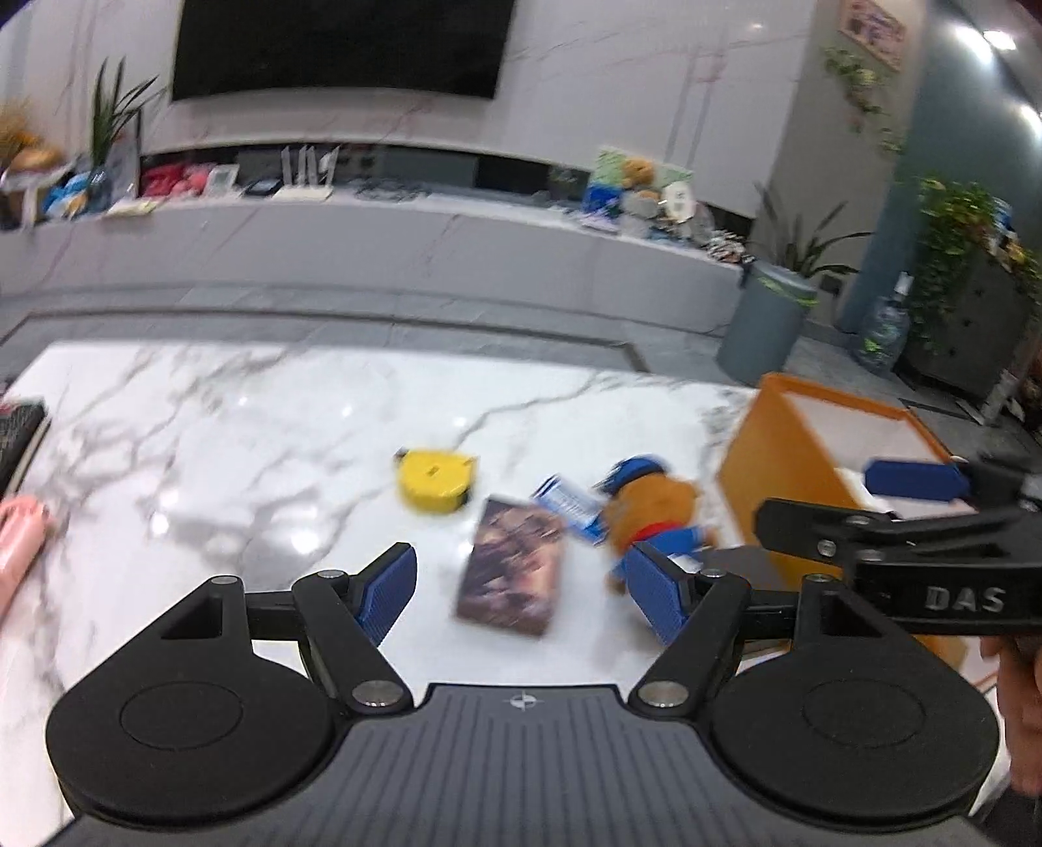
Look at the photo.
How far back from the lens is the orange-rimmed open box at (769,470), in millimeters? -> 336 mm.
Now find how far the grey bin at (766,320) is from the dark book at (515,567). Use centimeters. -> 142 cm.
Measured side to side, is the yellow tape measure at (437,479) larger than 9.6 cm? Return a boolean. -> False
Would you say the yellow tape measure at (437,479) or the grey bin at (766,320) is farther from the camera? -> The grey bin.
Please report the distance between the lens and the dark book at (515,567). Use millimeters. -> 279 mm.
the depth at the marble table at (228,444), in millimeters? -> 338 mm.
